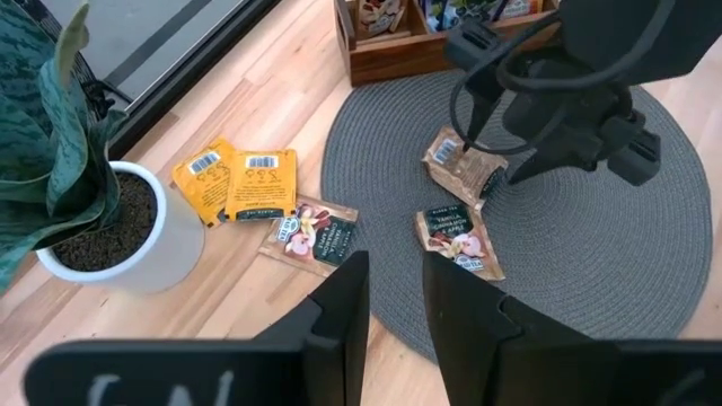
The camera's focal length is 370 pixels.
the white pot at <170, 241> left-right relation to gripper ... left
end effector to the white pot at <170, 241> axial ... 16 cm
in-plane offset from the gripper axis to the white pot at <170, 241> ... 16 cm to the left; 7 cm down
